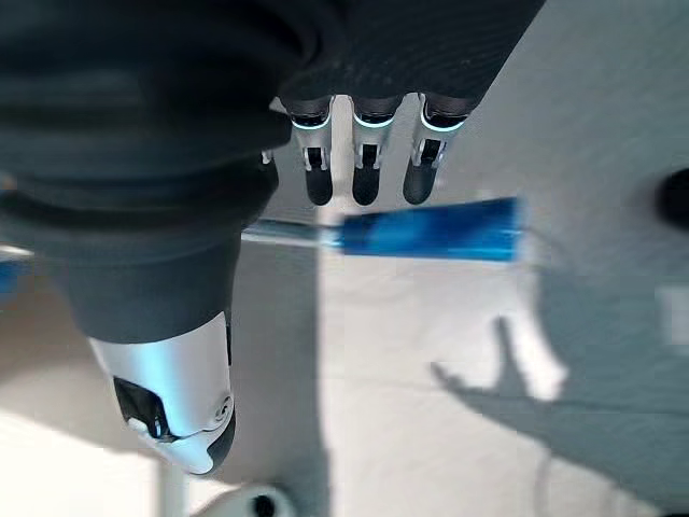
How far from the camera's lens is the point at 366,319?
0.513 m

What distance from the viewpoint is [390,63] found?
8.6 centimetres

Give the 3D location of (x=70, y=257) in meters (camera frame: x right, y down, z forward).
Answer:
(-0.038, -0.002, 0.051)

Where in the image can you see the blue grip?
(430, 229)

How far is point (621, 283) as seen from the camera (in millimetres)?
394

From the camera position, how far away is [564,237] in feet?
1.360

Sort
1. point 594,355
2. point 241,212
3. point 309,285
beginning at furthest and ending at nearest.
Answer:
point 309,285, point 594,355, point 241,212

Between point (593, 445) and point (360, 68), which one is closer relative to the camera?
point (360, 68)

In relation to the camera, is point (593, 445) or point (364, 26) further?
point (593, 445)

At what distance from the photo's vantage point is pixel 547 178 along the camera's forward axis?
1.380ft

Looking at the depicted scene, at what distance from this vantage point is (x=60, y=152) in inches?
1.70

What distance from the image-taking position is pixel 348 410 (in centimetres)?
52.6

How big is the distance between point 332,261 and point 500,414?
1.020ft

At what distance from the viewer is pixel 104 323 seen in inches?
2.56

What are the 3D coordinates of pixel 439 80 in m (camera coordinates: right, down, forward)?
(0.032, -0.056, 0.099)

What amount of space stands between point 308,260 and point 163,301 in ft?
1.588

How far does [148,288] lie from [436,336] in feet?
1.514

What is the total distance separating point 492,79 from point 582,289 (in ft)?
1.331
